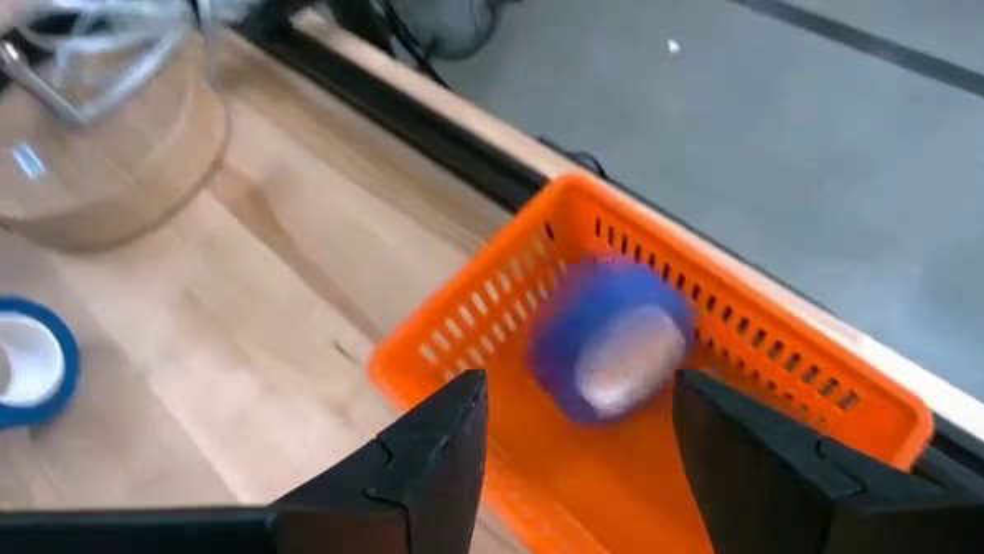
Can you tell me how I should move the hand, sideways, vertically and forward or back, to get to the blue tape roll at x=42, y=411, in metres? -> 0.246 m to the left / 0.082 m down / 0.119 m forward.
